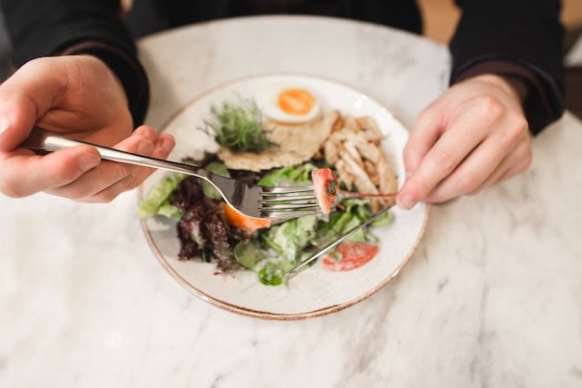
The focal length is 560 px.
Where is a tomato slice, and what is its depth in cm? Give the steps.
Location: (350, 255)
Edge pixels: (324, 265), (378, 246)
Span in pixels = sqrt((378 - 324)^2 + (265 - 246)^2) = 57 px
Physical span: about 4.9 cm
Distance = focal length * physical span / span in pixels = 560 * 4.9 / 57 = 48.1 cm
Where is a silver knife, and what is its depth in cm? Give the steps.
Location: (337, 241)
Edge pixels: (284, 277), (395, 202)
Span in pixels = sqrt((395 - 284)^2 + (277 - 202)^2) = 134 px
Physical span: about 10.8 cm
Distance = focal length * physical span / span in pixels = 560 * 10.8 / 134 = 45.1 cm
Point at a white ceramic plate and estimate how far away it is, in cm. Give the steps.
Location: (310, 280)
Edge pixels: (156, 172), (407, 258)
Span in pixels = sqrt((407 - 156)^2 + (258 - 172)^2) = 265 px
Physical span: about 21.6 cm
Distance = focal length * physical span / span in pixels = 560 * 21.6 / 265 = 45.6 cm
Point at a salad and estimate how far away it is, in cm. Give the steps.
Location: (279, 168)
Edge pixels: (139, 216), (390, 172)
Span in pixels = sqrt((390 - 139)^2 + (216 - 172)^2) = 255 px
Physical span: about 22.9 cm
Distance = focal length * physical span / span in pixels = 560 * 22.9 / 255 = 50.3 cm
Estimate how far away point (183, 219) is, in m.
0.471
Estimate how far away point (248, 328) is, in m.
0.446
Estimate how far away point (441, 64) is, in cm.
61.8
